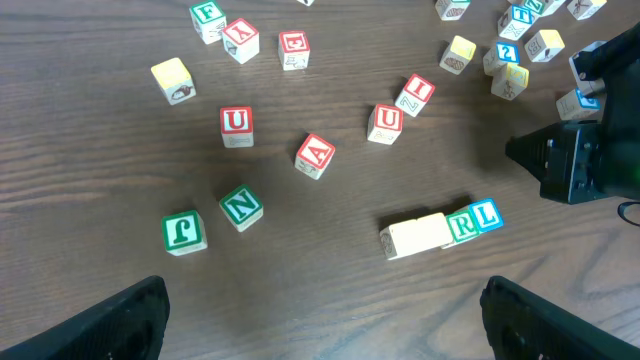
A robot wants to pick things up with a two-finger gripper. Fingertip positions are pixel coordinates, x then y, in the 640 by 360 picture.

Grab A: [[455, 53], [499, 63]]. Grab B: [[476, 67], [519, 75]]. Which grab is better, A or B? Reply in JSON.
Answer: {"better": "B", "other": "finger_hits_object"}

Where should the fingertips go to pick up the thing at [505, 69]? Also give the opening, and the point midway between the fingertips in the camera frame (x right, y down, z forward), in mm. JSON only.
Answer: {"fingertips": [[479, 87], [529, 86]], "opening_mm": 76, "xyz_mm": [240, -123, 424]}

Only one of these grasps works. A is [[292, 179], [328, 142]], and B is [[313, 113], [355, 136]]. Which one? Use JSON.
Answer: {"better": "A", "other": "misses"}

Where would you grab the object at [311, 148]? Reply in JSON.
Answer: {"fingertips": [[292, 148], [334, 175]]}

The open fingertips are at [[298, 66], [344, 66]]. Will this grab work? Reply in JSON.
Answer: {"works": false, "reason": "finger_hits_object"}

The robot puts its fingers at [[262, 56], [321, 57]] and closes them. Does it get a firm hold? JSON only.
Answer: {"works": true}

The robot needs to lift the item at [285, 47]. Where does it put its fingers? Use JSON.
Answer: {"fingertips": [[270, 57], [313, 56]]}

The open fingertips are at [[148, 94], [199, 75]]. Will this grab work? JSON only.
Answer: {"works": true}

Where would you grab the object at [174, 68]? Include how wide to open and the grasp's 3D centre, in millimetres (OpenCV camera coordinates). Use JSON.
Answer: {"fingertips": [[152, 97], [199, 78]], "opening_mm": 52, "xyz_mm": [-155, -99, 344]}

